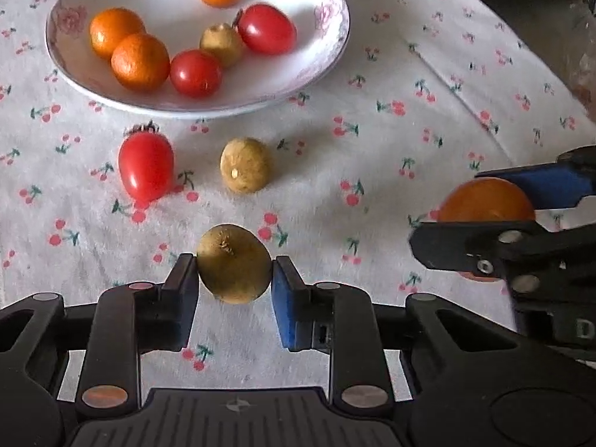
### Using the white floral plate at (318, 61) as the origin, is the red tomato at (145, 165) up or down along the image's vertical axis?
down

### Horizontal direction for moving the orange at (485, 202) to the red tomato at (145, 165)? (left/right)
left

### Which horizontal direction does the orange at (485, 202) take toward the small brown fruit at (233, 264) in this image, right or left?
left

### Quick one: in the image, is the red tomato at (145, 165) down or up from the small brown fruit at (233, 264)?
up

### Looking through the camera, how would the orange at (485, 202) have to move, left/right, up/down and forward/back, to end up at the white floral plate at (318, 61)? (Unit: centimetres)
4.7cm left / 7.1cm up / 9.2cm forward

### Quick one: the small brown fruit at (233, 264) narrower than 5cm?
yep

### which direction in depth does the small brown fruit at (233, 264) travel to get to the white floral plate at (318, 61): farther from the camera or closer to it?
farther

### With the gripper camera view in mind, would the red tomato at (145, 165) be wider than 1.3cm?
yep

